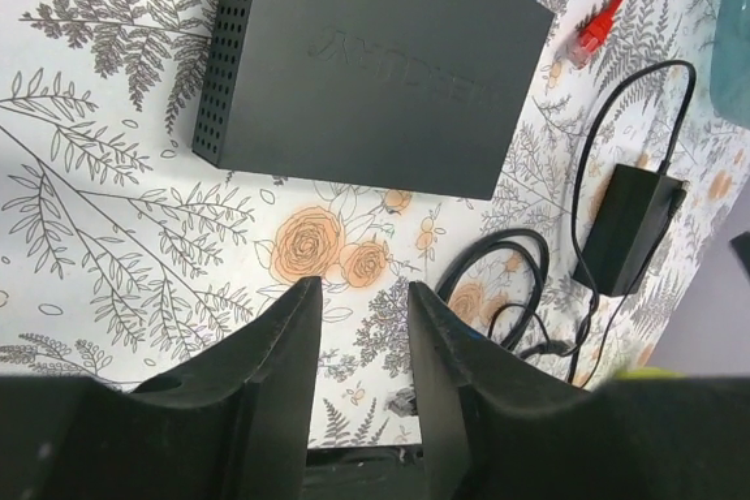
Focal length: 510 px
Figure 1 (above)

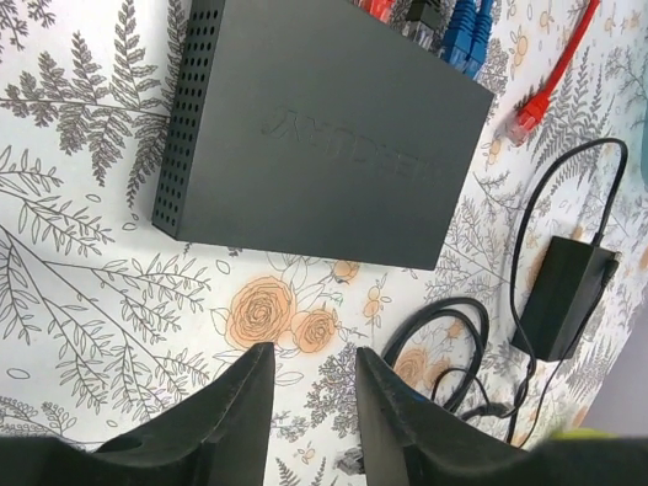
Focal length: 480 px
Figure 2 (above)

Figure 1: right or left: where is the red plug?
Right.

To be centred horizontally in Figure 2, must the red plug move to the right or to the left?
Left.

